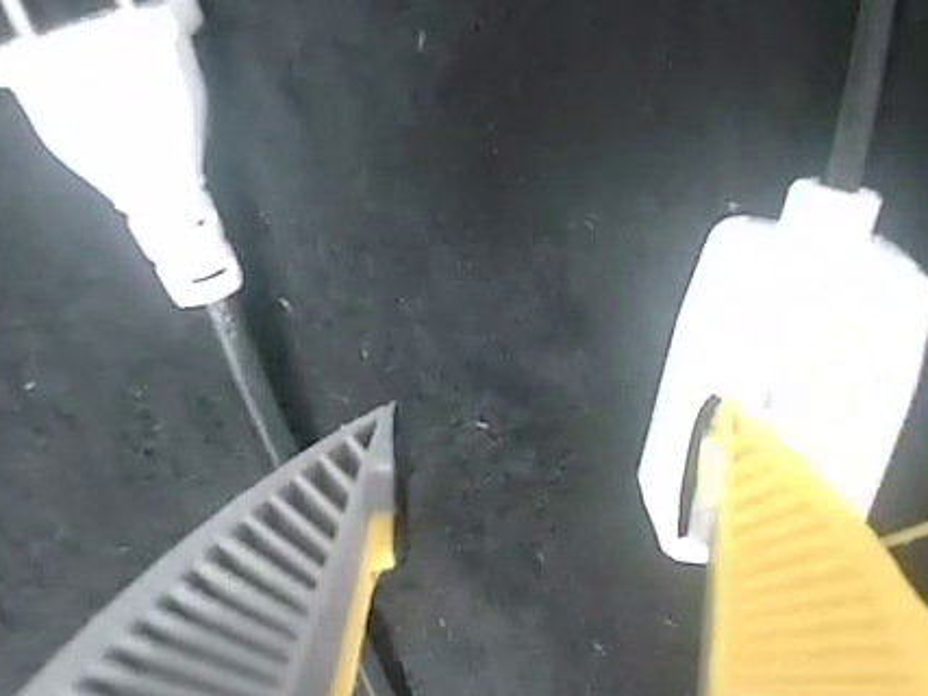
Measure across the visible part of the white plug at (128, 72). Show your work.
Physical size ≈ 2.5 cm
Edge pixels: (45, 143), (199, 12)
Size in the image = √((199 − 45)² + (143 − 12)²) = 202 px
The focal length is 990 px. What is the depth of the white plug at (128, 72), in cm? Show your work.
Depth = focal length × physical size / size in the image = 990 × 2.5 / 202 = 12.3 cm
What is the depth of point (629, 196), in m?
0.142
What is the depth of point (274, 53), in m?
0.128
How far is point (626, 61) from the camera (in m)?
0.133
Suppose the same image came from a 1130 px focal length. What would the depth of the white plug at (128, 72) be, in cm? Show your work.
Depth = focal length × physical size / size in the image = 1130 × 2.5 / 202 = 14.0 cm
